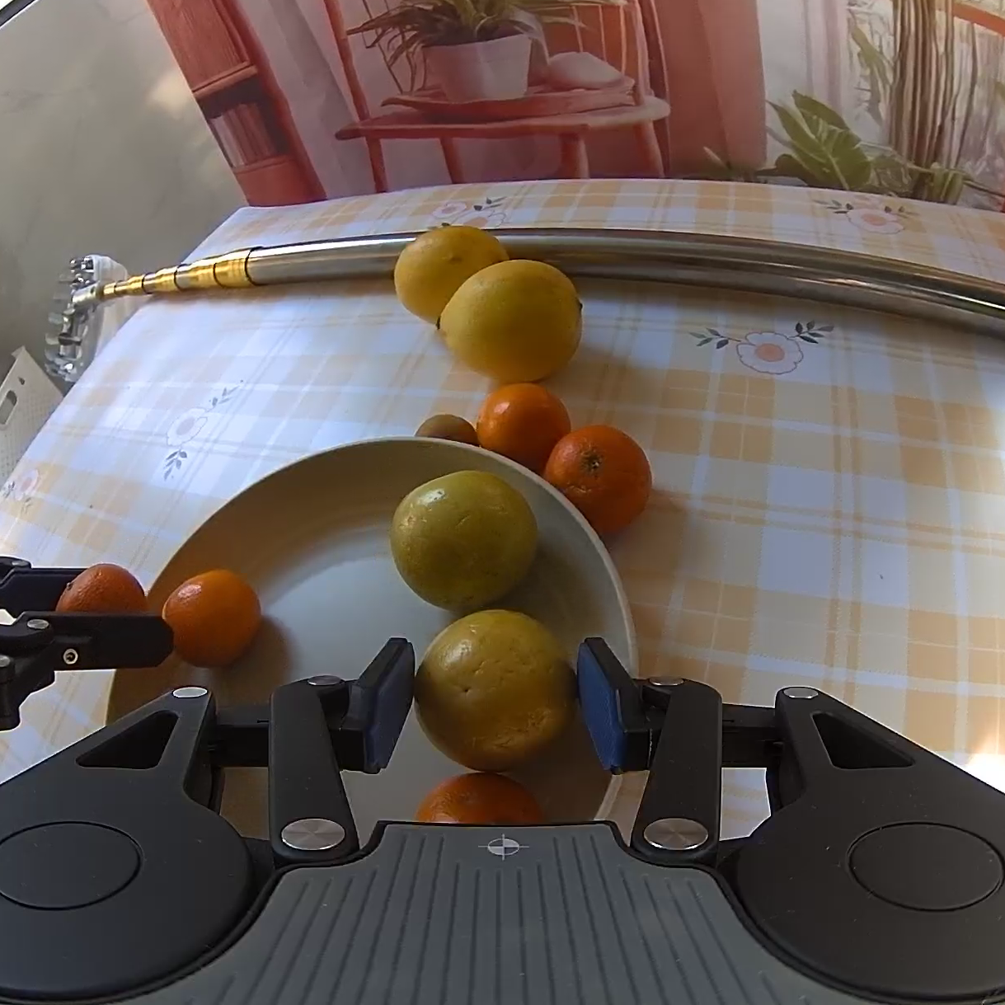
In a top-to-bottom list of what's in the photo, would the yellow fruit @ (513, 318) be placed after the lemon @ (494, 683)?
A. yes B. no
B
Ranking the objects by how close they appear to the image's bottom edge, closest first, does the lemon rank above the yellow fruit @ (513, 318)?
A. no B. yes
B
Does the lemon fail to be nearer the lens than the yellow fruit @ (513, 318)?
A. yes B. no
B
